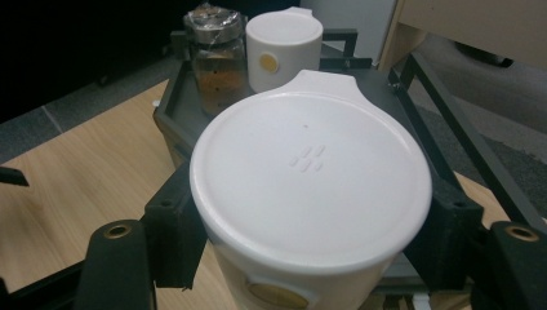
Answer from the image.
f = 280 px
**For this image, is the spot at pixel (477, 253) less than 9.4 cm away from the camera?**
Yes.

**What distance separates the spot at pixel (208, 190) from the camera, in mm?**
I'd say 66 mm.

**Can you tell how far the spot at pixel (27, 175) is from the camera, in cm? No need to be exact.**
48 cm, roughly.

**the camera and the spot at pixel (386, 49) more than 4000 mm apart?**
No.

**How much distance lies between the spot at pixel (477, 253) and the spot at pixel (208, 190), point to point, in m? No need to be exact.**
That's roughly 0.07 m.

